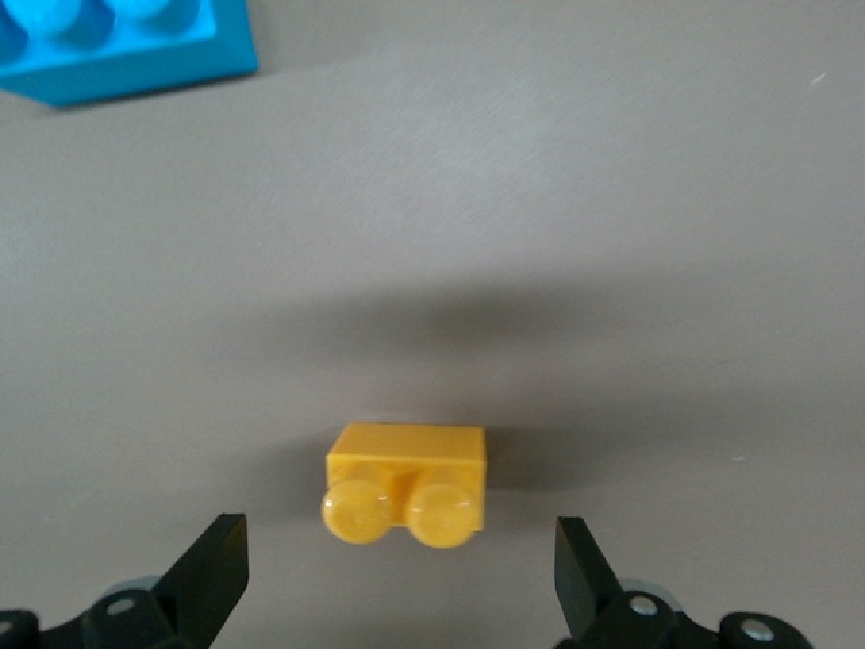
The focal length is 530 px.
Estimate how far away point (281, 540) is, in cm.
25.2
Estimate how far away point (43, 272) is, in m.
0.235
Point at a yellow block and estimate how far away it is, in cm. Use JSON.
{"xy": [404, 484], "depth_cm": 20.4}
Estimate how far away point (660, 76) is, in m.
0.208
